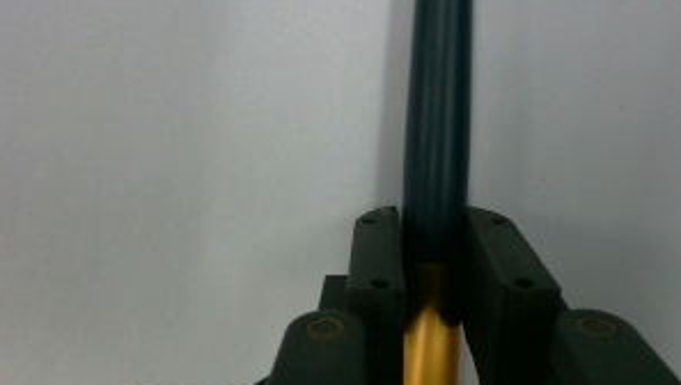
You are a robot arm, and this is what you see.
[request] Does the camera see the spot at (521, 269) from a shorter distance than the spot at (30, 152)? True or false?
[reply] true
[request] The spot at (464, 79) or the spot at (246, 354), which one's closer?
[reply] the spot at (464, 79)
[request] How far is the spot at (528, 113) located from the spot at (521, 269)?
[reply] about 4.1 cm
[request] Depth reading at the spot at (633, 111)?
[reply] about 9.6 cm
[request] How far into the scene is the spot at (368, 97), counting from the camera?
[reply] about 10.0 cm
